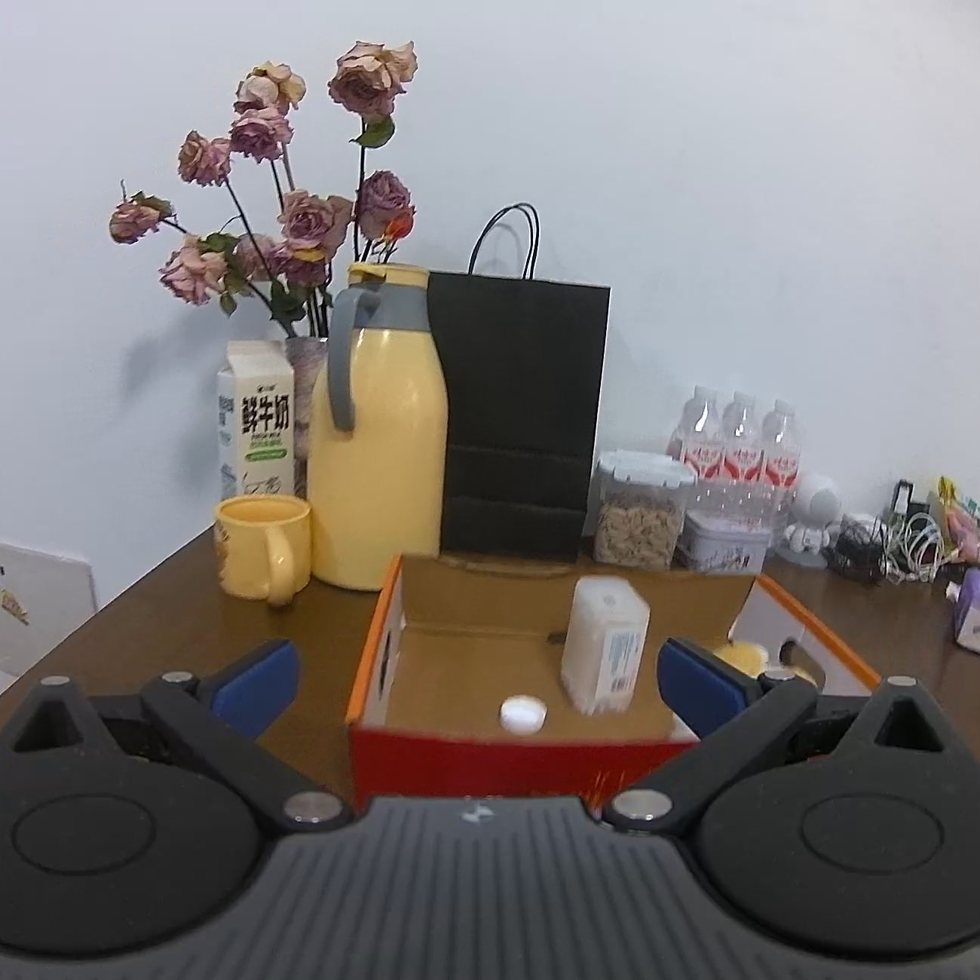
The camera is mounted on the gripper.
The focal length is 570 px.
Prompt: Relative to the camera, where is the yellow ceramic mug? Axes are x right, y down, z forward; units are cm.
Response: (-19.8, 3.9, 48.1)

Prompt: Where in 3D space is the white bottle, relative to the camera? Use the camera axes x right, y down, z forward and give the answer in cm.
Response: (8.2, 9.4, 36.0)

